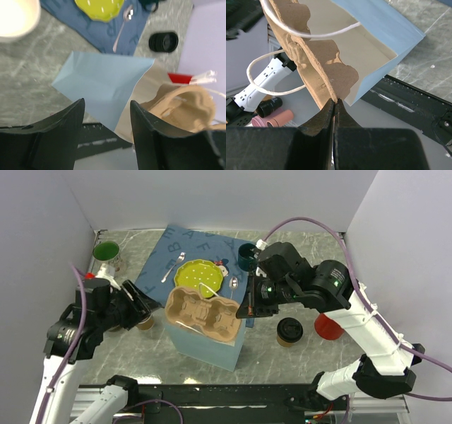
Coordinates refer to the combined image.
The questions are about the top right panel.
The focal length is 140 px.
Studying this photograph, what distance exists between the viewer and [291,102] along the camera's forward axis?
819 millimetres

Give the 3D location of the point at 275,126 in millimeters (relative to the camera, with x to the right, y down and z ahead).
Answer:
(-333, 217, 761)

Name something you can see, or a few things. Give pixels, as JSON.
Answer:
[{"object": "bag", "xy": [381, 30]}]

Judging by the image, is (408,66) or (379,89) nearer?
(408,66)

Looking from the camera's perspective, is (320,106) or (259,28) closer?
(320,106)

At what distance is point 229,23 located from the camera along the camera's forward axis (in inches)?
9.09

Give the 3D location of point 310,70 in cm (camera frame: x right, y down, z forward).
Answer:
(-4.1, -2.0, 20.6)

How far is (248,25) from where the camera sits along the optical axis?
26.7 cm

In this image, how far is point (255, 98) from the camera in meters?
0.474

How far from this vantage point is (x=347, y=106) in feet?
1.941

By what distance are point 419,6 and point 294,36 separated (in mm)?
352

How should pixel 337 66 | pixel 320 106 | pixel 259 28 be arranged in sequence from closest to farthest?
pixel 337 66 → pixel 320 106 → pixel 259 28

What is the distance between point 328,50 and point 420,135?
1.485 ft

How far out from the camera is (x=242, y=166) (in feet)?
0.095

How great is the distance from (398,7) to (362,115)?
380 mm

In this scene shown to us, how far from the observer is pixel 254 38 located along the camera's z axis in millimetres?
680

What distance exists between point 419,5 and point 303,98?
60.9 cm

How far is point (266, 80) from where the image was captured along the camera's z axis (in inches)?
18.77
